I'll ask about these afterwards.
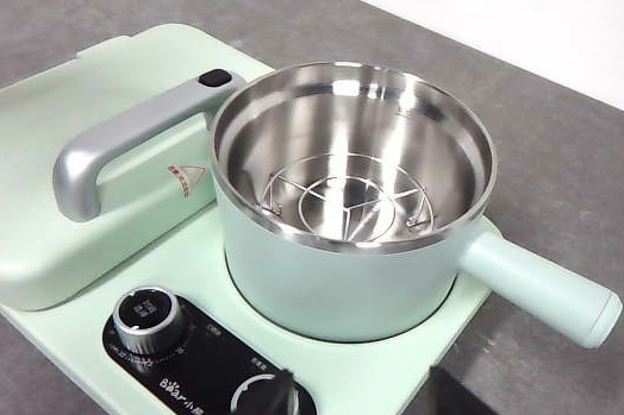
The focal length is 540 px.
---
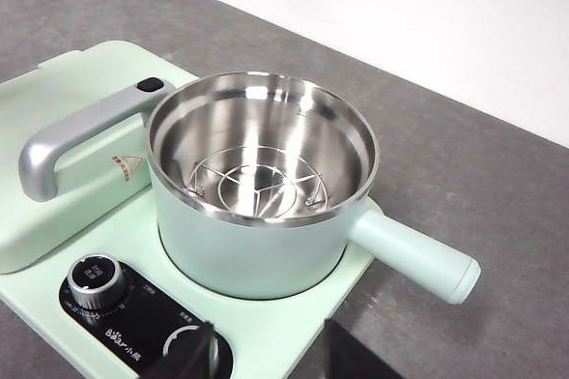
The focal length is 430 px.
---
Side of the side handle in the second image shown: left.
